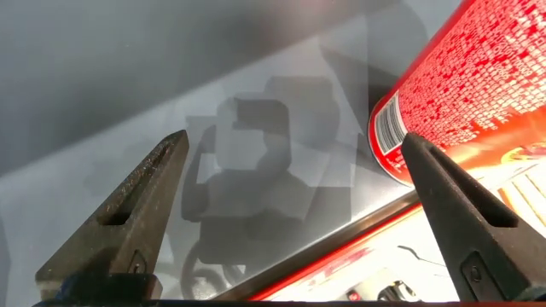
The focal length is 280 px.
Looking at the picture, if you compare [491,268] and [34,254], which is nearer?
[491,268]

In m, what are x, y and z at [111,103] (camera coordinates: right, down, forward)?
(-0.101, -0.033, 0.174)

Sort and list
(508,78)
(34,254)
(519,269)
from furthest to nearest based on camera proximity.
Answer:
(34,254) > (508,78) > (519,269)

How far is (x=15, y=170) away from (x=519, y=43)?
0.800 ft

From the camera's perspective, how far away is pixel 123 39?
0.606 feet

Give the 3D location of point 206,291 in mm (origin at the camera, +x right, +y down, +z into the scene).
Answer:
(-36, 72, 148)

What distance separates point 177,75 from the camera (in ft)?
0.584

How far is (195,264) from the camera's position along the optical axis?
152 millimetres

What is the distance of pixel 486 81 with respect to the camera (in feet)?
0.304

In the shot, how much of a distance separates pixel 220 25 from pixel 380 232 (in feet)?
0.542

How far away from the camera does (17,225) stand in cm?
15.7

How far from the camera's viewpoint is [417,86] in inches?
4.87

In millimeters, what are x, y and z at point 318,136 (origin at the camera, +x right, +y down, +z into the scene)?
(27, -12, 167)

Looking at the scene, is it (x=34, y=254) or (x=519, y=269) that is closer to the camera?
(x=519, y=269)

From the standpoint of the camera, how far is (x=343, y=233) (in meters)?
0.156

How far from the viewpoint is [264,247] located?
0.153m

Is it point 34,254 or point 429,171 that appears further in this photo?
point 34,254

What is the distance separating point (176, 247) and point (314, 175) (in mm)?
88

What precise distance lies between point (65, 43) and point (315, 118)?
0.174 m

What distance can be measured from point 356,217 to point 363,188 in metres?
0.018

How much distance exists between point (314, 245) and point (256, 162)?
57 millimetres

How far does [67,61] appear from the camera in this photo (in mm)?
181

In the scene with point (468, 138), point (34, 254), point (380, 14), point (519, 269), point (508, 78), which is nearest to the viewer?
point (519, 269)
